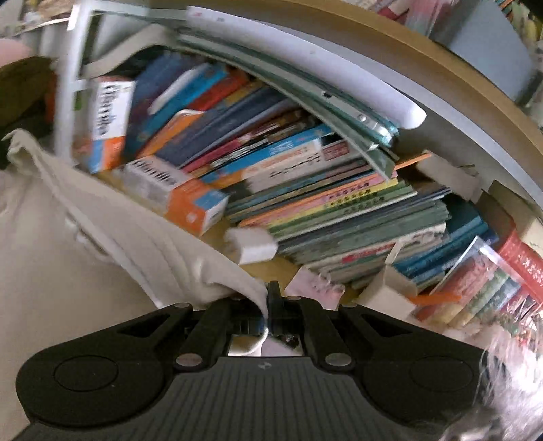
- z offset the spot at pixel (424, 298) from the spot at pixel (258, 64): 2.9 cm.
- z offset the spot at pixel (83, 131) from the spot at pixel (435, 104): 10.5 cm.
- z offset the spot at pixel (86, 110) from the spot at pixel (444, 241): 5.5 cm.
- estimated depth of the spot at pixel (467, 272): 20.2 cm.
- the spot at pixel (258, 64) → the spot at pixel (467, 272) length: 29.2 cm.
- Distance (the spot at pixel (86, 110), the spot at pixel (424, 298)): 48.9 cm.
- the spot at pixel (444, 241) → the spot at pixel (83, 131) length: 49.3 cm.
